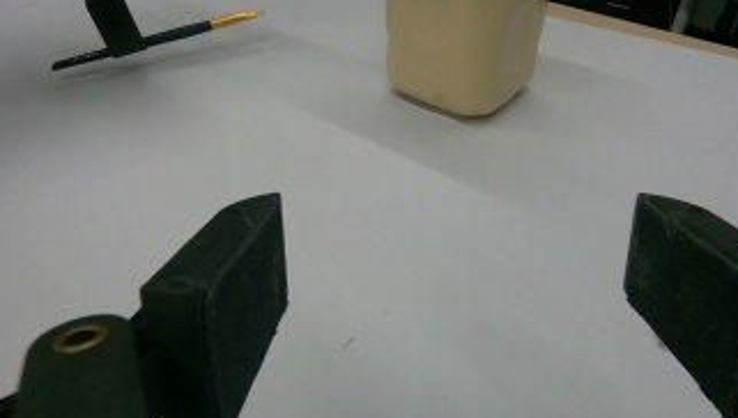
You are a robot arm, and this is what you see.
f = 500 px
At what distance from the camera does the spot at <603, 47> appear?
The spot at <603, 47> lies at roughly 39.7cm from the camera.
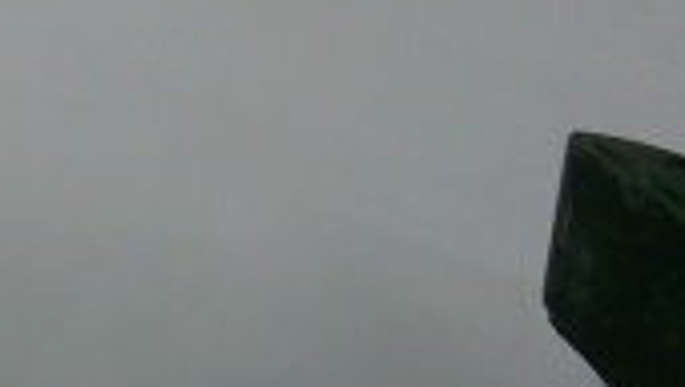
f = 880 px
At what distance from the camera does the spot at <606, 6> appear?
The spot at <606, 6> lies at roughly 21.0cm from the camera.
